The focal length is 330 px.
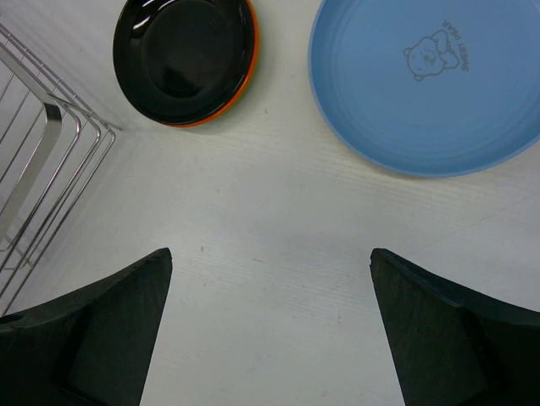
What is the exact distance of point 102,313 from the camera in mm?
90

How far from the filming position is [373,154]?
27.1 cm

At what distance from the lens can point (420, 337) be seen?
99mm

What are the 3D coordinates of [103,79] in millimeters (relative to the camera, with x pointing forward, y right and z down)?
(377, -188, -140)

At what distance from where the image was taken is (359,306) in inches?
12.14

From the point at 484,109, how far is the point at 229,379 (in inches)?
13.71

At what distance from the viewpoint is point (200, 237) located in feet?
1.16

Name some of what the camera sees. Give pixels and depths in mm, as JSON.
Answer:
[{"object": "orange plate", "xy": [186, 59], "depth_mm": 328}]

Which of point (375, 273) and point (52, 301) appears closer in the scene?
point (52, 301)

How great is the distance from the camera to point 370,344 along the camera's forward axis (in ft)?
1.01

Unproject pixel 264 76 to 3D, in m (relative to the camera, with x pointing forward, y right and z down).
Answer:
(0.323, -0.005, -0.123)

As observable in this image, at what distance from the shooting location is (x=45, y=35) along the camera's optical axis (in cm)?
39.7

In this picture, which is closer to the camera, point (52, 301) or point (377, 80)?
point (52, 301)

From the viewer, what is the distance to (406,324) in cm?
10.9

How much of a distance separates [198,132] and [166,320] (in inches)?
8.24

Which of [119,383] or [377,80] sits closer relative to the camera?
[119,383]

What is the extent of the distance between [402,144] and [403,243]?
3.41 inches

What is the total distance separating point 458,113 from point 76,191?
40.8cm
